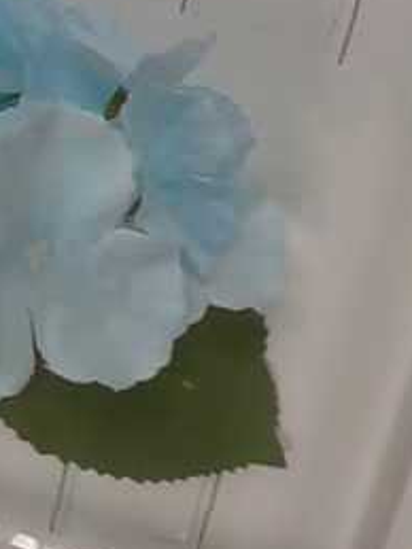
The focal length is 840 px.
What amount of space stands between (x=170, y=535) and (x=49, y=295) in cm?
12.5

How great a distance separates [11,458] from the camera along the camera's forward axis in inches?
11.55

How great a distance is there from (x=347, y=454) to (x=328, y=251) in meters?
0.070

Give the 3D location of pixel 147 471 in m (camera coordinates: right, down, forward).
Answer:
(-0.020, 0.068, 0.284)

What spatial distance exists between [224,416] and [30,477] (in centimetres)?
7.3

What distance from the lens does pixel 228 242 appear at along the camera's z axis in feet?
0.788

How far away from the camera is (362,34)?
0.267m

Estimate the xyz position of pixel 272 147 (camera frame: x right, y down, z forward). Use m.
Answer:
(0.022, -0.040, 0.273)

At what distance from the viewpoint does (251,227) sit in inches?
9.65

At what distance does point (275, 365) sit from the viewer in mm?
279

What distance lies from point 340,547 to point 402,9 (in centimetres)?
18.0

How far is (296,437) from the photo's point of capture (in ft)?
0.920

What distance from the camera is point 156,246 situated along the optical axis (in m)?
0.204

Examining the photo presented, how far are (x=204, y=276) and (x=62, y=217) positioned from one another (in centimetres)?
4.3

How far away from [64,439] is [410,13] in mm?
179

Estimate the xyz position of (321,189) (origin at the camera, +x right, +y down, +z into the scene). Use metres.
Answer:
(0.038, -0.027, 0.272)

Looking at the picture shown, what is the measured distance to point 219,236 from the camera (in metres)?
0.233

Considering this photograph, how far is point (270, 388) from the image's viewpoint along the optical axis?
0.278 m
